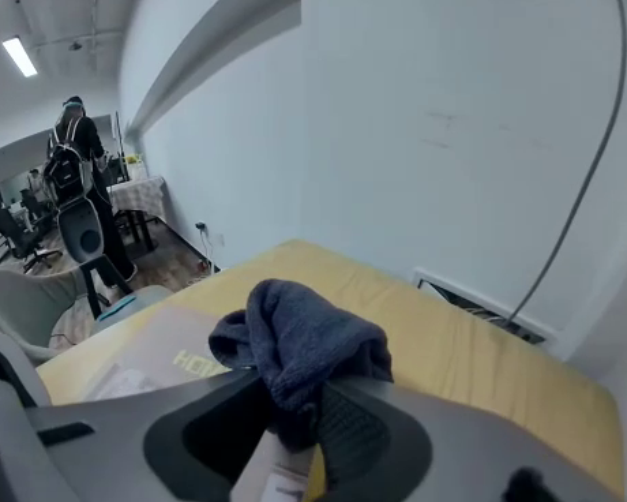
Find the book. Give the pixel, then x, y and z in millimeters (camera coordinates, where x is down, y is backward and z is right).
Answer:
(143, 356), at (81, -115, -130)

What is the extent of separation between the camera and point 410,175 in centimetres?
36.6

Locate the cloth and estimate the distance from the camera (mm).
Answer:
[307,329], 97 mm

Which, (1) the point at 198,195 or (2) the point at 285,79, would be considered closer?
(2) the point at 285,79

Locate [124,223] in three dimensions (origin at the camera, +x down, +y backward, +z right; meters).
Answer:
(-0.399, -1.957, -2.330)

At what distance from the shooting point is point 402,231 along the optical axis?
41.3 cm

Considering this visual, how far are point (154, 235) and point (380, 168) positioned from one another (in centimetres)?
280.2

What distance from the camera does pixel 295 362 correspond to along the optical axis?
87mm

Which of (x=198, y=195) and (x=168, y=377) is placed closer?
(x=168, y=377)

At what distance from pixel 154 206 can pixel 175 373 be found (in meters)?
2.26

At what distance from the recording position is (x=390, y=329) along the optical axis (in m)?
0.21

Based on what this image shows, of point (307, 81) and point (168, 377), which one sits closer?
point (168, 377)

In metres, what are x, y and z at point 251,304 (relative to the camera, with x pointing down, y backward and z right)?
(0.031, -0.113, -0.036)

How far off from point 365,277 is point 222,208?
1023 millimetres

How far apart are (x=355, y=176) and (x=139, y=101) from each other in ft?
7.30

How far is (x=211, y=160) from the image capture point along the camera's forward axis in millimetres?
1001

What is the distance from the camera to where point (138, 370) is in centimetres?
10.5

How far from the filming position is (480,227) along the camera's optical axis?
0.31m

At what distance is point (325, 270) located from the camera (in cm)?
30.7
